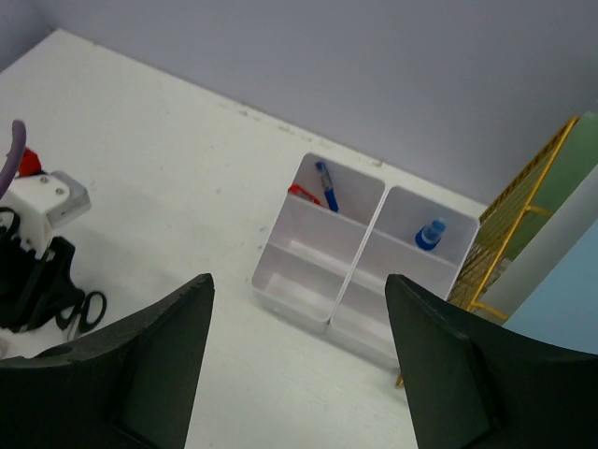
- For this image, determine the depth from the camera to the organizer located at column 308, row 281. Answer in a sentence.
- The camera is 43.4 centimeters from the organizer located at column 308, row 281.
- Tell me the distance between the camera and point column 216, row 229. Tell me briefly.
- Looks like 49.9 centimeters.
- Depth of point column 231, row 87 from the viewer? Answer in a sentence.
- It's 58.6 centimeters away.
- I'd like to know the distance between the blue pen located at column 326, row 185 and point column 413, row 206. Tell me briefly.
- Approximately 9.5 centimeters.
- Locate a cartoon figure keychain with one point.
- I'd need a view that shows the cartoon figure keychain, and this one doesn't.
